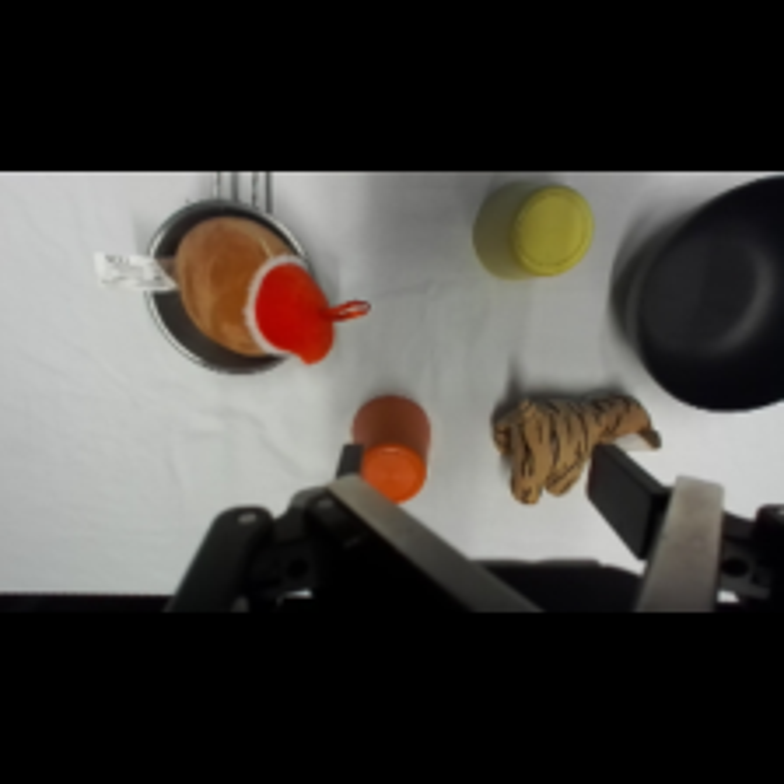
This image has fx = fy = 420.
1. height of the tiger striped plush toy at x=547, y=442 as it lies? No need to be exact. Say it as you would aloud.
Six centimetres
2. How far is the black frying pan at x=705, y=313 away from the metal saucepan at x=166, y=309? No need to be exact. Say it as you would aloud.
Forty-six centimetres
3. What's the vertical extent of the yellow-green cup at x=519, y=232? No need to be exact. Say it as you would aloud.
Nine centimetres
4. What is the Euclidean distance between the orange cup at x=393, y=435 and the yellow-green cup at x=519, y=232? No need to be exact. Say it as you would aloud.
Eighteen centimetres
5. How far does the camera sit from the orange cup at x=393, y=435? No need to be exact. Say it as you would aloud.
Thirty-five centimetres
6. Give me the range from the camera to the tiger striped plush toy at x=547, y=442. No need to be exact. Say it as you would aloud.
Thirty-six centimetres
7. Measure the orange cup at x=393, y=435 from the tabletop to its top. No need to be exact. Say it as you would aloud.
Eight centimetres
